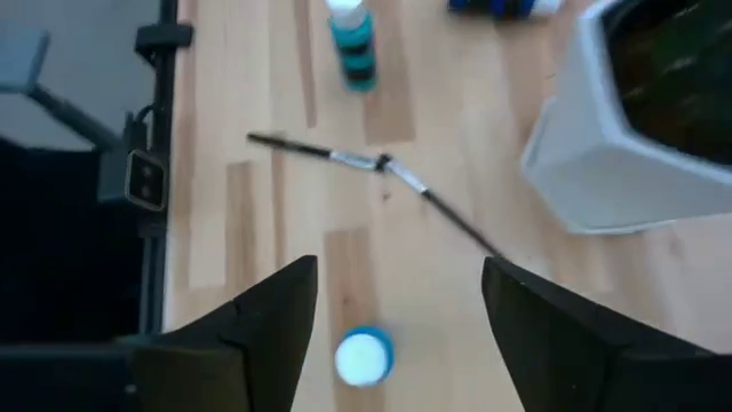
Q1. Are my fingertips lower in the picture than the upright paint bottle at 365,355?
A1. no

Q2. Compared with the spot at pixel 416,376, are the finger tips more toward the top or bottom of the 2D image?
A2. top

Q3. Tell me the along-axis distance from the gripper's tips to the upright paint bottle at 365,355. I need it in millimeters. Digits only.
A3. 62

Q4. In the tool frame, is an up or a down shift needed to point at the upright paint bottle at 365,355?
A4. down

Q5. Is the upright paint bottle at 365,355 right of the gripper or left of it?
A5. left

